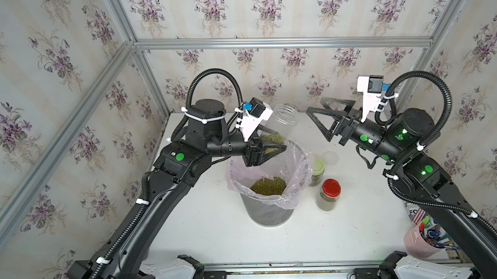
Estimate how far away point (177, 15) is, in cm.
90.5
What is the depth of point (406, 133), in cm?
41.7
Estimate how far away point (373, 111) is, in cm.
49.2
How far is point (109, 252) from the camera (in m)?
0.377
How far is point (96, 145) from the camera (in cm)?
78.4
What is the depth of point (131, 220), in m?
0.398
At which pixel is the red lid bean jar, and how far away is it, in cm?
(330, 190), 82.3 cm
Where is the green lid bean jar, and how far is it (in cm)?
(319, 169), 89.5 cm
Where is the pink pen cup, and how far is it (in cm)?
(414, 243), 76.0 cm
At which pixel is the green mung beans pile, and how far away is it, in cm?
(273, 185), 92.5 cm
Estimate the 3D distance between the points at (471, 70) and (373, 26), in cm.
37.8
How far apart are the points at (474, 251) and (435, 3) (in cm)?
87.3
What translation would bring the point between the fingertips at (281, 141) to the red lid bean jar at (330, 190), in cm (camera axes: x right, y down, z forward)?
17.3, 17.3, 22.2
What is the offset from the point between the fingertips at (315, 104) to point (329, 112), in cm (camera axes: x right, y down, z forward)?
1.7, 2.5, -6.5
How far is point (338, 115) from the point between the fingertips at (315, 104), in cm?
9.0
